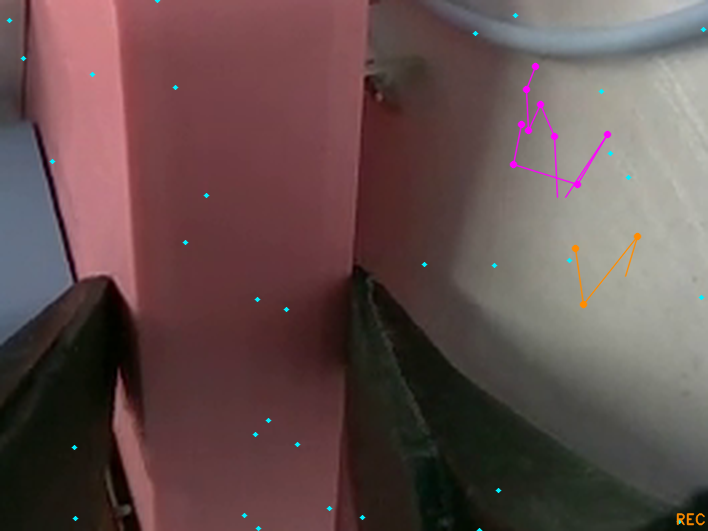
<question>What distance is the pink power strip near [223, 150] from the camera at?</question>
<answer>4.7 inches</answer>
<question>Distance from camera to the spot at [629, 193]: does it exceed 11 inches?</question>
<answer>nope</answer>
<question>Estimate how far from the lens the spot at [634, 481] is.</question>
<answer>5.0 inches</answer>
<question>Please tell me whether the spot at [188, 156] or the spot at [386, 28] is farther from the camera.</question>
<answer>the spot at [386, 28]</answer>
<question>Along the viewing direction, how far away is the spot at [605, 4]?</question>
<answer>4.6 inches</answer>
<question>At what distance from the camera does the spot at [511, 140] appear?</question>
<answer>5.2 inches</answer>
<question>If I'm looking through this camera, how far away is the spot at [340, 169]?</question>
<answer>5.1 inches</answer>
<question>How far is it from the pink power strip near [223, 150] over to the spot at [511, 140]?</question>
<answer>1.5 inches</answer>
